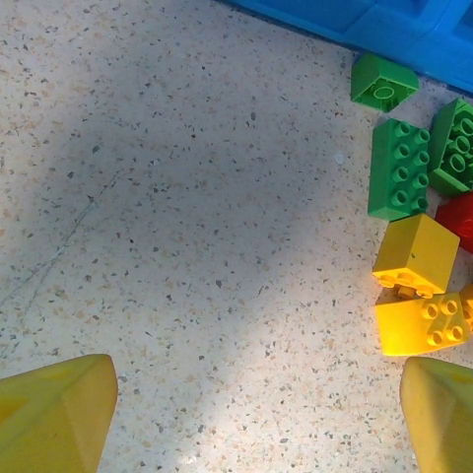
1. Should someone behind the camera, looking the same way, grab the yellow brick at x=417, y=251 with their left or right hand if they want to reach across their body?
[A] right
[B] left
B
2. Treated as a south-up map, would the yellow brick at x=417, y=251 lie to the north of the green brick at x=382, y=83?
[A] yes
[B] no
A
